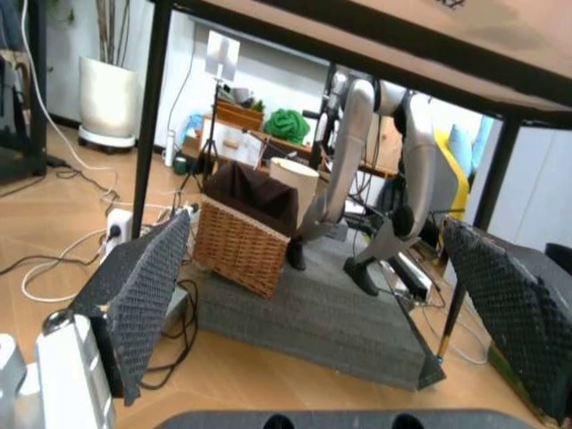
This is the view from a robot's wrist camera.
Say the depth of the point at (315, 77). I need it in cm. 244.3
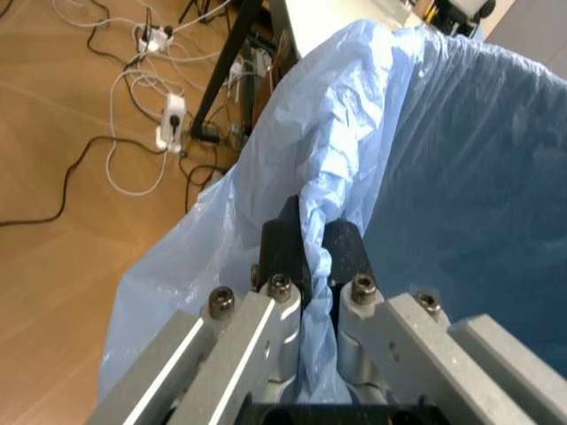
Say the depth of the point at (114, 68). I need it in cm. 121.8
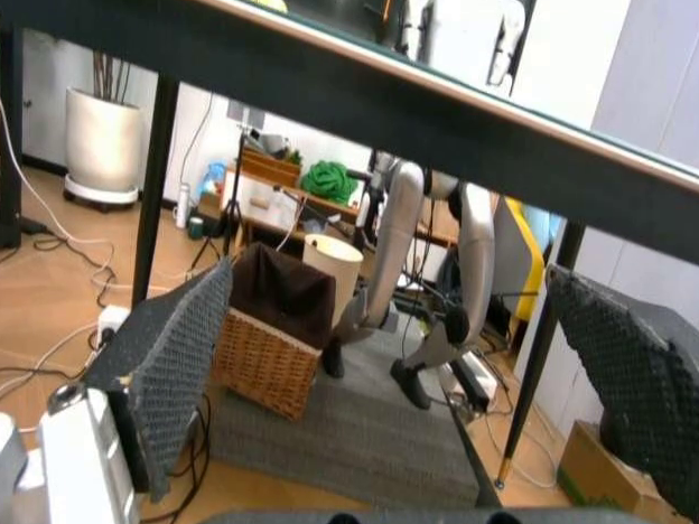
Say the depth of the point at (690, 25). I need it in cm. 137.2
